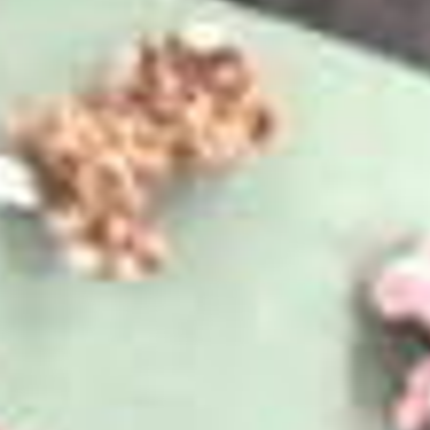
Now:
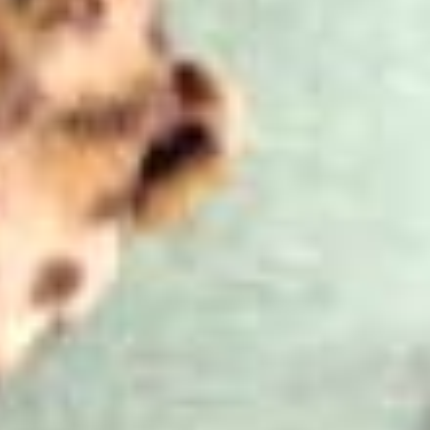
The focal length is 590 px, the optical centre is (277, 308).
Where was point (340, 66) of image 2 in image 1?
[307, 142]
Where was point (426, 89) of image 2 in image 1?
[341, 150]
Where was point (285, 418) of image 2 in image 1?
[291, 259]
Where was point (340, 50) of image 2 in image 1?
[307, 137]
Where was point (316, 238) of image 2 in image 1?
[301, 198]
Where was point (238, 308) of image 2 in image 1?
[274, 217]
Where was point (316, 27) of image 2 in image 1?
[299, 130]
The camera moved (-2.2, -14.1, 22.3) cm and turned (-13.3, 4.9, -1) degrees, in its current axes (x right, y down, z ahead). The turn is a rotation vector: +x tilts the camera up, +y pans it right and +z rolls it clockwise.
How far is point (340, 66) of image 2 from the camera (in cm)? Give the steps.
Match in image 1: (307, 142)
Lens distortion: too large to triangulate
Depth by eye ≈ 12.6 cm
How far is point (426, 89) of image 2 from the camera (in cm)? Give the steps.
Match in image 1: (341, 150)
Lens distortion: too large to triangulate
Depth by eye ≈ 13.8 cm
